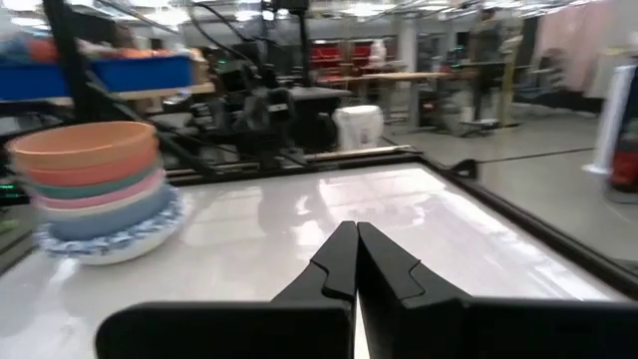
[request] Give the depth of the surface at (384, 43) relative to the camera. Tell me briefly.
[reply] Estimated at 5.64 meters.
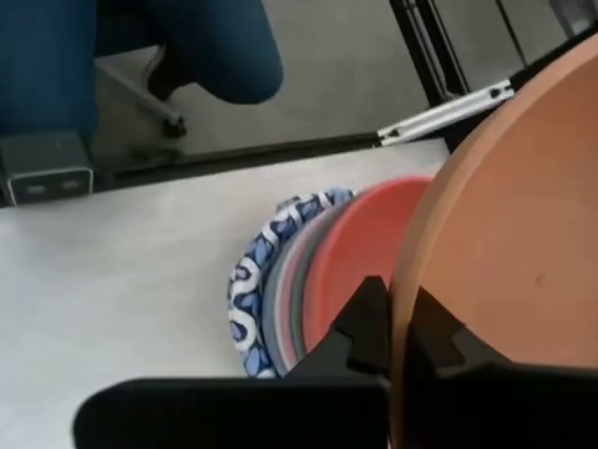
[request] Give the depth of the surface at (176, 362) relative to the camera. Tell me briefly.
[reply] Estimated at 0.30 meters.
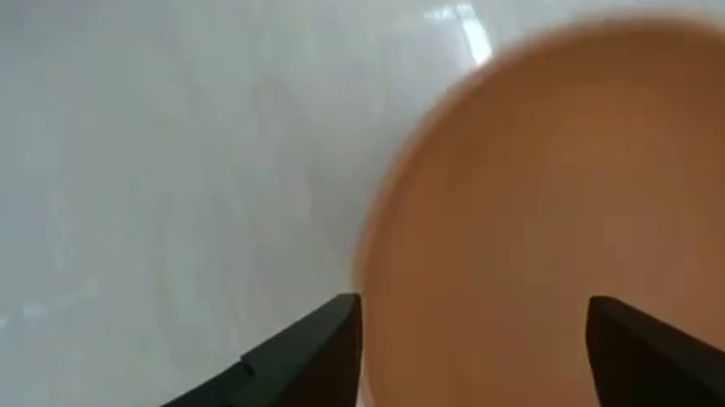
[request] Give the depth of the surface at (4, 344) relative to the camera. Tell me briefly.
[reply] Estimated at 0.24 meters.
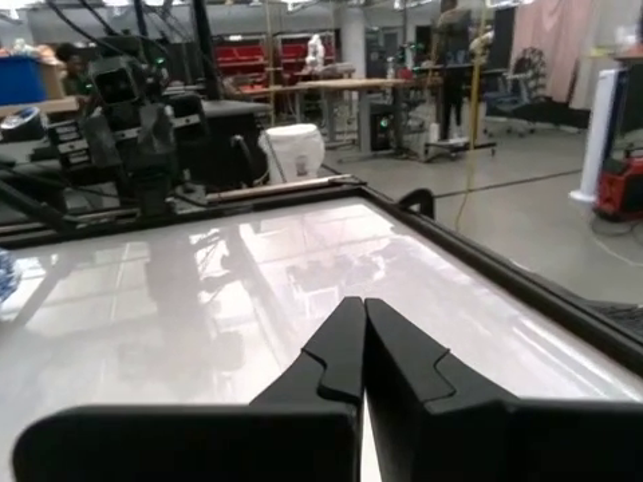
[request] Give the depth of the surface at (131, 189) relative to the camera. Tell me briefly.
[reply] Estimated at 0.72 meters.
